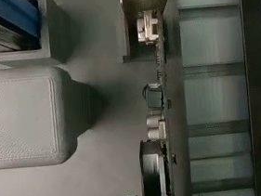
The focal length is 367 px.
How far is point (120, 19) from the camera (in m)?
0.207
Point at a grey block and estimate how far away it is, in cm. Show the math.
Location: (20, 115)
Opposite edges: (31, 67), (40, 166)
Apparent size = √((40 - 31)² + (166 - 67)²) = 99 px
Actual size ≈ 2.9 cm
Depth = focal length · actual size / apparent size = 367 · 2.9 / 99 = 10.8 cm
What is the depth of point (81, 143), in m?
0.244
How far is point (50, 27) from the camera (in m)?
0.208
